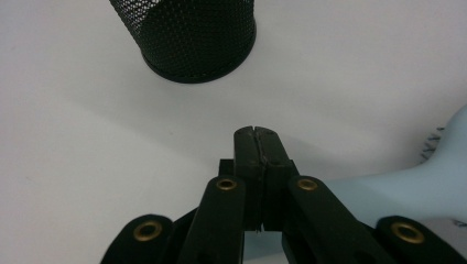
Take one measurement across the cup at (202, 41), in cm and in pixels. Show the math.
Physical size ~ 7.3 cm
Endpoints: (136, 41), (253, 41)
Size in pixels = 253 - 136 = 117 px
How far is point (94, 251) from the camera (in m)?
0.124
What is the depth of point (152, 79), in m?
0.161
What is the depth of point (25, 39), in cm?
18.7
